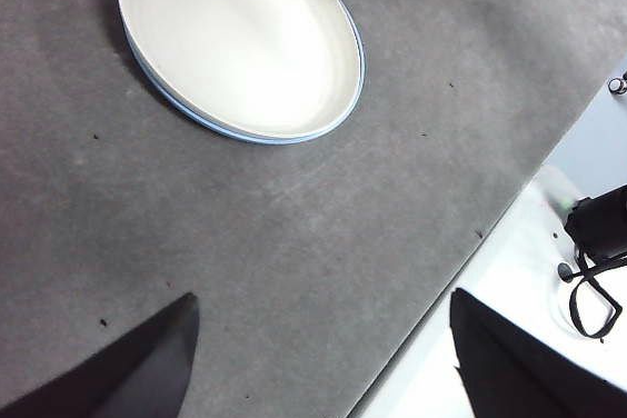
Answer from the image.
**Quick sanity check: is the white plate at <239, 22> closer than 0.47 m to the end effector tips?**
yes

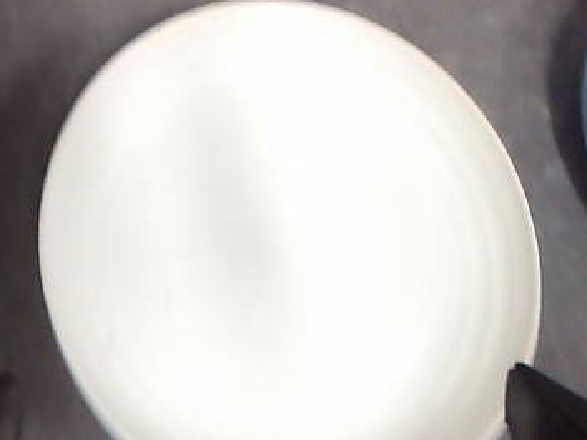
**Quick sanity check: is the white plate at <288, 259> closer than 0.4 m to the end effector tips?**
yes

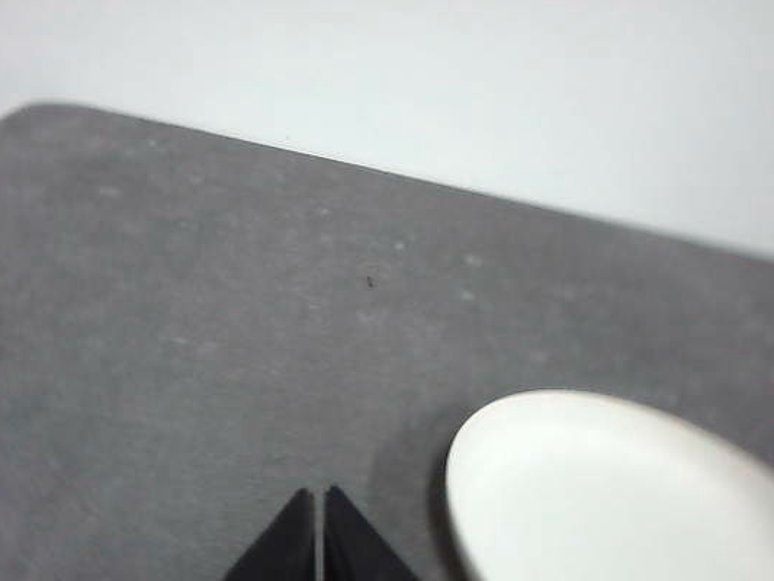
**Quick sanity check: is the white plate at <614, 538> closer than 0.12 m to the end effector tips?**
no

